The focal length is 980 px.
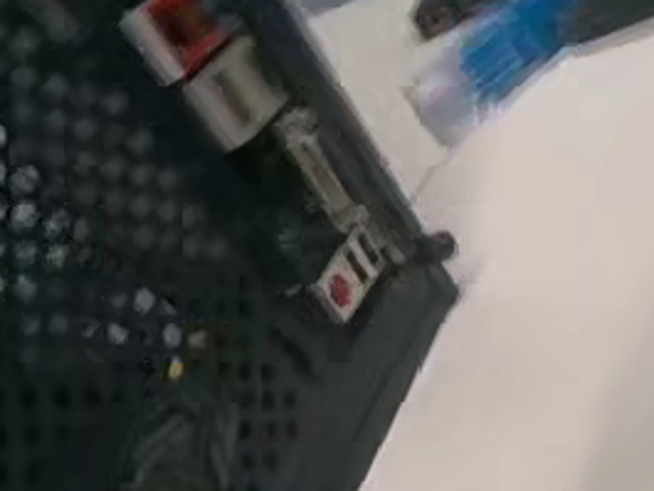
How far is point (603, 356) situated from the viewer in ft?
0.83

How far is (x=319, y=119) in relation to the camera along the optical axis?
28.7 centimetres

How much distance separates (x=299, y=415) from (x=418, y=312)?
6.5cm

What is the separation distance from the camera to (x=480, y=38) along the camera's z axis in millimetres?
160

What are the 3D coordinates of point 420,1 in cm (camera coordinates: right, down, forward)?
(5.5, -14.1, 57.5)

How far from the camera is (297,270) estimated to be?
0.879ft

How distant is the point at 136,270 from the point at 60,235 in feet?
0.07

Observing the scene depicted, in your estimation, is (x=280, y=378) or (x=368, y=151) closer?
(x=280, y=378)

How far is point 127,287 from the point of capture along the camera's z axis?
224 mm

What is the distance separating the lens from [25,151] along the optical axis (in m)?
0.21

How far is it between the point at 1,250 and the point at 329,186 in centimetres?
10.7

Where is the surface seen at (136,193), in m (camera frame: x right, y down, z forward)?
(-0.043, -0.012, 0.232)

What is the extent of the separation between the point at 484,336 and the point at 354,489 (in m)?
0.06

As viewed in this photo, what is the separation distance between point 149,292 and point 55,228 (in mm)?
27

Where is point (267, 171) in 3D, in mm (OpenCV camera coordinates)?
(-15, -19, 267)

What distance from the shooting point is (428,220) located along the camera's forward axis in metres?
0.37

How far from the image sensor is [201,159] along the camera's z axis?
0.25 m

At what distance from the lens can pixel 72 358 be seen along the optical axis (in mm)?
209

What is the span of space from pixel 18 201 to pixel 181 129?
5.1 centimetres
